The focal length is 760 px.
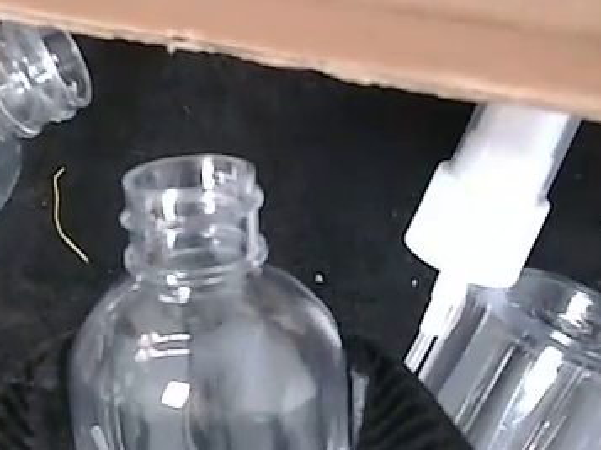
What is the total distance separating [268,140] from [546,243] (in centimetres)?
6.3

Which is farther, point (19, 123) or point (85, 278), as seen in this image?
point (85, 278)

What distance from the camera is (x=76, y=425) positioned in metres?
0.11

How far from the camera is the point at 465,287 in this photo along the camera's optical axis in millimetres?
156

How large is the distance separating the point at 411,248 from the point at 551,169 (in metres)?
0.03

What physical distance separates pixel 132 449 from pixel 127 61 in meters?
0.08

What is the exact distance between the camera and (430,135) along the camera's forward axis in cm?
15.6

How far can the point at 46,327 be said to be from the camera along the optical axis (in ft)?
0.57

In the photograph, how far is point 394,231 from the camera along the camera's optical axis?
0.17 metres

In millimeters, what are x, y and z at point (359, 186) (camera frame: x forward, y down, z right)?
(161, -8, 12)

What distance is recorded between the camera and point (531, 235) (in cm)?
14.9

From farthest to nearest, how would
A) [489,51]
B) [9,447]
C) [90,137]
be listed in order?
[90,137], [489,51], [9,447]

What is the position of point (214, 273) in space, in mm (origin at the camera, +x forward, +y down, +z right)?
(111, 7, -13)

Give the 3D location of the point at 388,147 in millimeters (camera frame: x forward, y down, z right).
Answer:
(158, -16, 18)

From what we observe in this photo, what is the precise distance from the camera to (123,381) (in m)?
0.11

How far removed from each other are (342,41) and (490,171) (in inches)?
1.92

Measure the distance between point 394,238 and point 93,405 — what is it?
80 mm

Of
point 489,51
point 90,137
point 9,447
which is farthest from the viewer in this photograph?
point 90,137

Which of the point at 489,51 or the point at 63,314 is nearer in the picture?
the point at 489,51

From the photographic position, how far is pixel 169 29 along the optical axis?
3.83 inches

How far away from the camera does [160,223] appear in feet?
0.36

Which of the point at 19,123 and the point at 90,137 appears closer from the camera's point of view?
the point at 19,123

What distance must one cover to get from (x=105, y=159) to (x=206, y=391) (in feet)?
0.23
